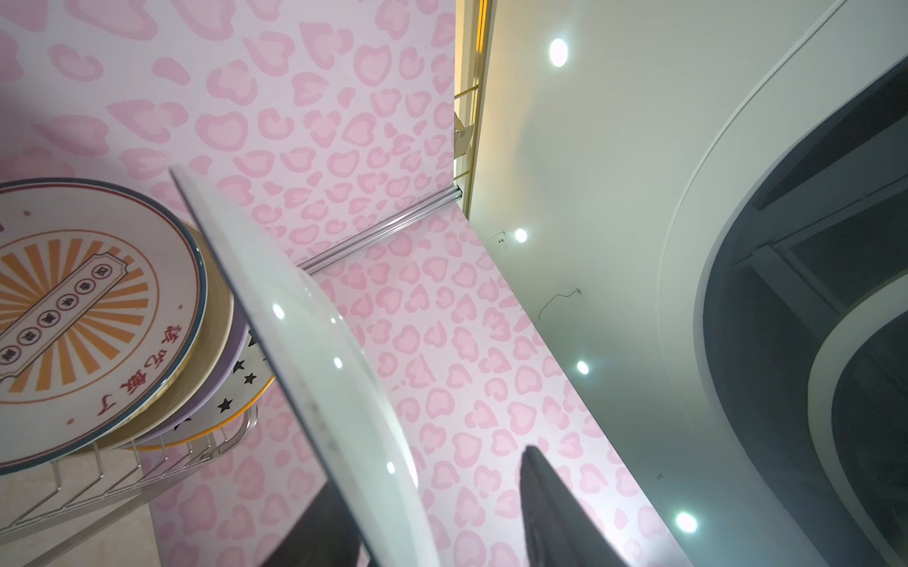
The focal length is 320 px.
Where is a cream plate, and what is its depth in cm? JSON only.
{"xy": [102, 270], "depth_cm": 25.3}
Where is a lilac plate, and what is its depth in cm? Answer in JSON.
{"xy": [219, 374], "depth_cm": 28.5}
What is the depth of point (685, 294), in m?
1.716
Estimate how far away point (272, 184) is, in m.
0.625
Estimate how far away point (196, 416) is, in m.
0.313
